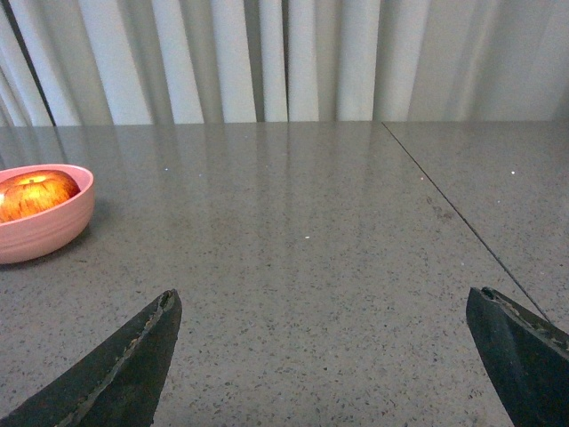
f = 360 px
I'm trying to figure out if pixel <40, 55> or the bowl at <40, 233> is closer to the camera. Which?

the bowl at <40, 233>

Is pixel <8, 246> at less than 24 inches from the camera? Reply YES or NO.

YES

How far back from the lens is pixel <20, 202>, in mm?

302 millimetres

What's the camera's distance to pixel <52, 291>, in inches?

11.2 inches

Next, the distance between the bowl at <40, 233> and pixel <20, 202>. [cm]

4.4 centimetres

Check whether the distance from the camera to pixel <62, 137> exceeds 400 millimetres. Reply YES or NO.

YES

